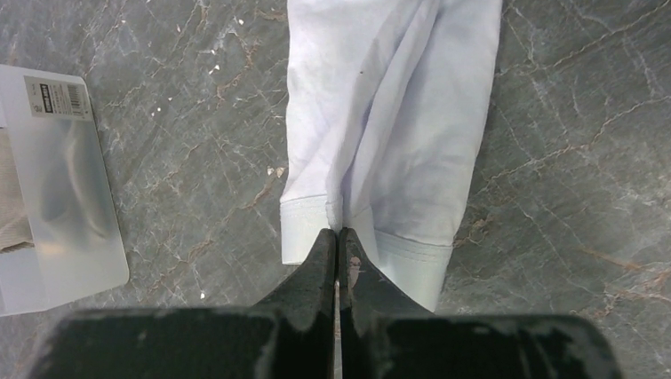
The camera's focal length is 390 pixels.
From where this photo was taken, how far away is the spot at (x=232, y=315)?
1.3 in.

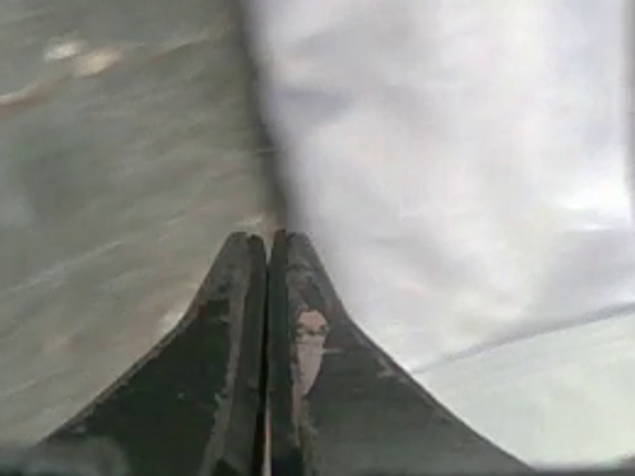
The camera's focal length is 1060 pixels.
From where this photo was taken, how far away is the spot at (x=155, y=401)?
3.5 in.

